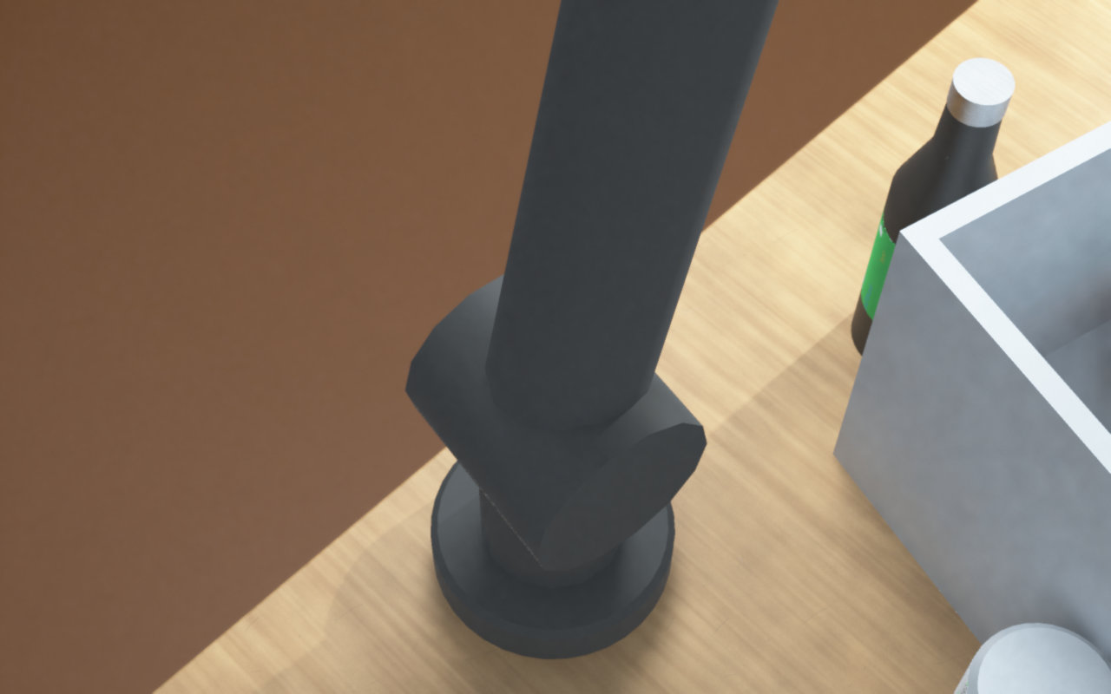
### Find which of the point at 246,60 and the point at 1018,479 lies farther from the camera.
My answer is the point at 246,60.

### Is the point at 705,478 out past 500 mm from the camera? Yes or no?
yes

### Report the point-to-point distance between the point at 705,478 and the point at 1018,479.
About 217 mm apart.

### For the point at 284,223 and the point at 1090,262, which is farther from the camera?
The farther one is the point at 284,223.

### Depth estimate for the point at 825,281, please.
About 1076 mm from the camera.

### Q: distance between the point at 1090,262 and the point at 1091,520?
I'd say 219 mm.

